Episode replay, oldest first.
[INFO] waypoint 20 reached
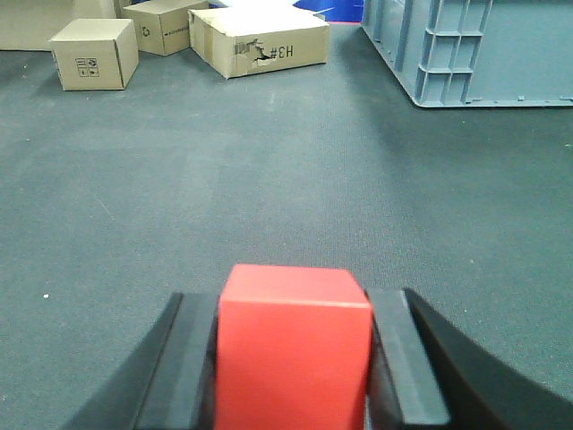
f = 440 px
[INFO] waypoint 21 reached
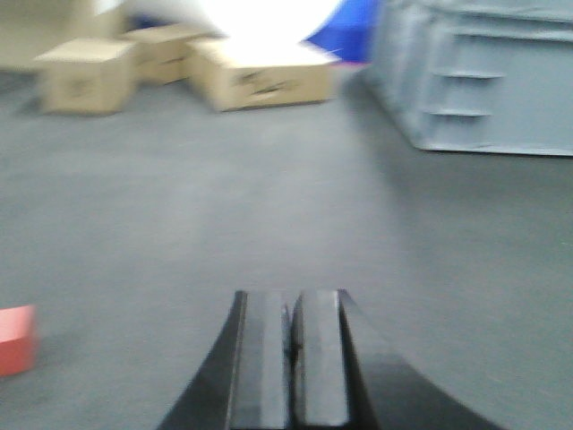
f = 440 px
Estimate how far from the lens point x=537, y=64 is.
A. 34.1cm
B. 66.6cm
B
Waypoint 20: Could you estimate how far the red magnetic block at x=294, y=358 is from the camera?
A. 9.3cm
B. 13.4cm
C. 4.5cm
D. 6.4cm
A
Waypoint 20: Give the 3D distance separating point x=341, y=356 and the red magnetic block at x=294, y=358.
1.0cm
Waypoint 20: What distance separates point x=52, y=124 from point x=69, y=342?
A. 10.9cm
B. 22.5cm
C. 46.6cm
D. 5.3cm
C
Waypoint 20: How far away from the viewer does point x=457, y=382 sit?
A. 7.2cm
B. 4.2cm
A
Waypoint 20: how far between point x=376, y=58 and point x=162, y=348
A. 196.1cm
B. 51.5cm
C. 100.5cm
C
